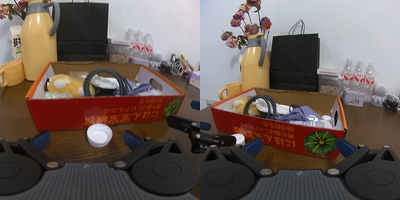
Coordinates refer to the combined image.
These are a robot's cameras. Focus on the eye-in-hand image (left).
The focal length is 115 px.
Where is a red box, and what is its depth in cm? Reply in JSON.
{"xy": [60, 114], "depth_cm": 17.3}
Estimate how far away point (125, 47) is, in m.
0.466
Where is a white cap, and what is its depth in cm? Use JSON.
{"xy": [99, 137], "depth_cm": 17.2}
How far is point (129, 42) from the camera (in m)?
0.445
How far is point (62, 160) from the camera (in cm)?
15.0
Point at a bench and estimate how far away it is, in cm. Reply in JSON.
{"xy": [3, 117], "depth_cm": 21.8}
